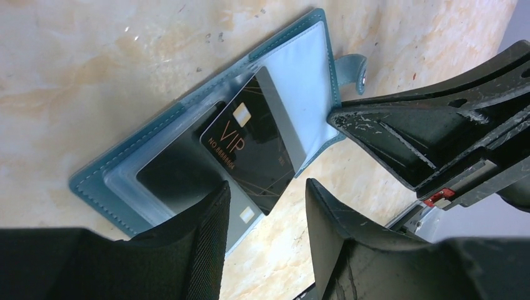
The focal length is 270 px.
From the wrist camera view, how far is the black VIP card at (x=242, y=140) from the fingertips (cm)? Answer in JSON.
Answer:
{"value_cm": 2.9}
